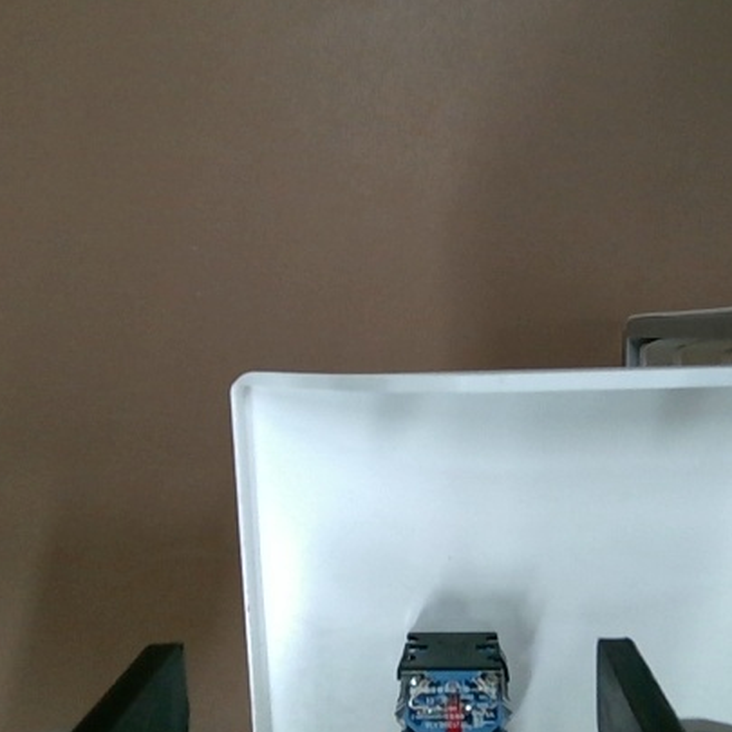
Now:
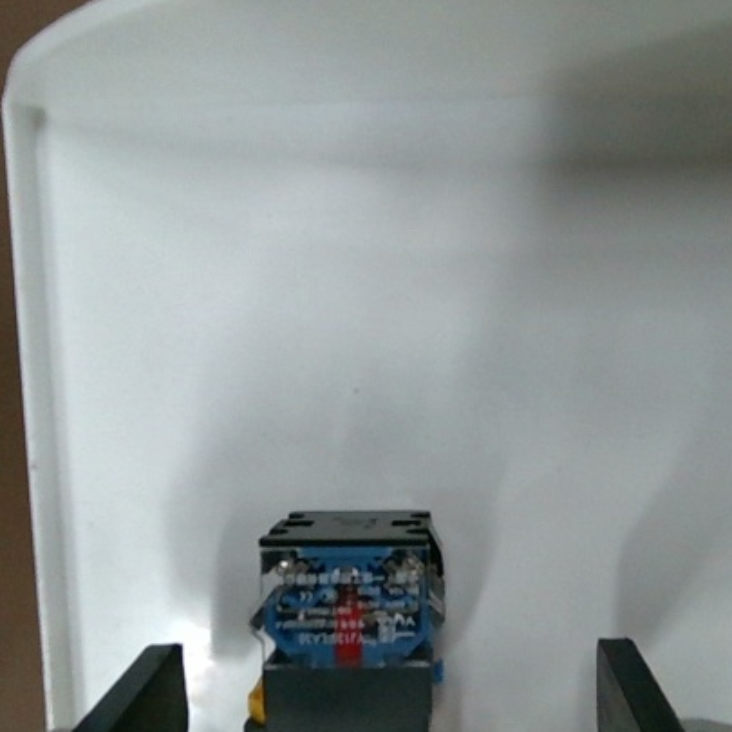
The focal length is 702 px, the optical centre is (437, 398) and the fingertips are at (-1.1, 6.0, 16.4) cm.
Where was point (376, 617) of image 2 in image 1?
[471, 712]
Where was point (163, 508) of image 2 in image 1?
[326, 632]
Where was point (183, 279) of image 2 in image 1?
[338, 487]
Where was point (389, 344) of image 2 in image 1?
[471, 528]
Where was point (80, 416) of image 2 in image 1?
[273, 574]
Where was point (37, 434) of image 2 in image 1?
[249, 589]
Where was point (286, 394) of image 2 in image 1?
[405, 560]
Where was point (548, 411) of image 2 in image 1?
[573, 566]
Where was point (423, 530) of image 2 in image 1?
[497, 656]
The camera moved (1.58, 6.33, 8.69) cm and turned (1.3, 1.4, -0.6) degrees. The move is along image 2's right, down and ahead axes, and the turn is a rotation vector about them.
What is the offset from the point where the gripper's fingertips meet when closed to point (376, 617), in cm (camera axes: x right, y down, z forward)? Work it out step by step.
In image 1: (471, 712)
Lens distortion: small
Without the rotation = (471, 712) rotated by (-1.3, -1.4, 0.6) degrees = (451, 731)
Parallax in y = 731 − 617 = 114 px
Pixels from centre = 731 − 398 = 333 px
Depth = (focal length × move down − pixels from centre × move ahead) / parallax = (702 × 6.33 − 333 × 8.69) / 114 = (4443.66 − 2893.77) / 114 = 1549.89 / 114 = 13.6 cm
Right of the camera = (x − centre x) × depth / focal length = (376 − 437) × 13.6 / 702 = -1.2 cm
Down from the camera = (y − centre y) × depth / focal length = (617 − 398) × 13.6 / 702 = 4.2 cm
Offset = (right, down, depth) − fingertips = (-1.2, 4.2, 13.6) − (-1.1, 6.0, 16.4) = (-0.1, -1.8, -2.8) cm
Between the fingers? no
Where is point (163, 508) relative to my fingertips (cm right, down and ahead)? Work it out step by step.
In image 1: (326, 632)
Lens distortion: small
Without the rotation = (326, 632) rotated by (-1.3, -1.4, 0.6) degrees = (305, 650)
Parallax in x = 305 − 163 = 142 px
Pixels from centre = 305 − 437 = -132 px
Depth = (focal length × move right − pixels from centre × move ahead) / parallax = (702 × 1.58 − (-132) × 8.69) / 142 = (1109.16 − (-1147.08)) / 142 = 2256.24 / 142 = 15.9 cm
Right of the camera = (x − centre x) × depth / focal length = (163 − 437) × 15.9 / 702 = -6.2 cm
Down from the camera = (y − centre y) × depth / focal length = (508 − 398) × 15.9 / 702 = 2.5 cm
Offset = (right, down, depth) − fingertips = (-6.2, 2.5, 15.9) − (-1.1, 6.0, 16.4) = (-5.1, -3.5, -0.5) cm
Between the fingers? no
